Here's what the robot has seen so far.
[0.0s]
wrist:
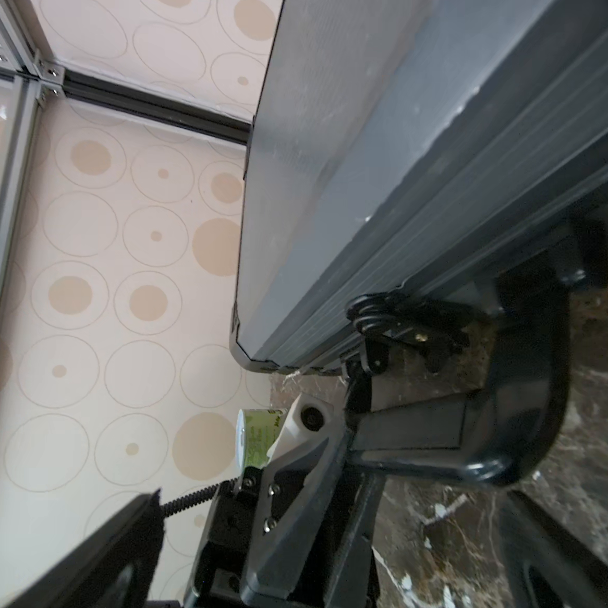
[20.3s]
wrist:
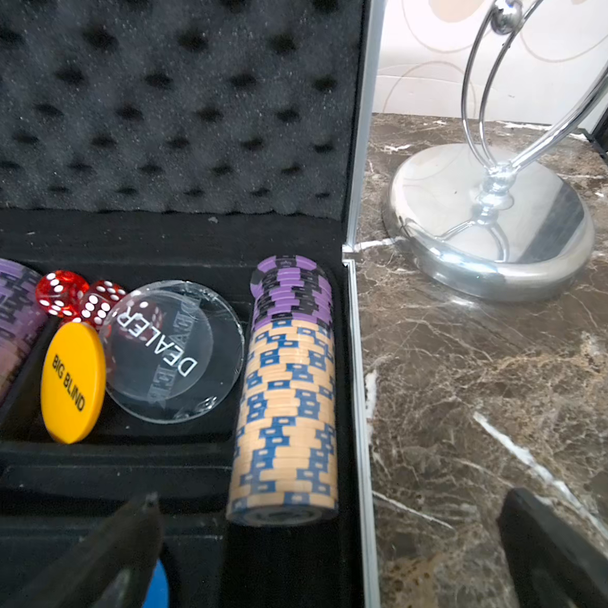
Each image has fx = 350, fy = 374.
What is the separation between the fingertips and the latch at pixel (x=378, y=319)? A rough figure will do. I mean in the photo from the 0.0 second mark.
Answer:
64 mm
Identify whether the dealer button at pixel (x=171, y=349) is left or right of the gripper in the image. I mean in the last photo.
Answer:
left
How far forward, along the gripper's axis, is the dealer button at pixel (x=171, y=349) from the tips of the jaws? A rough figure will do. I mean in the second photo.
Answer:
79 mm
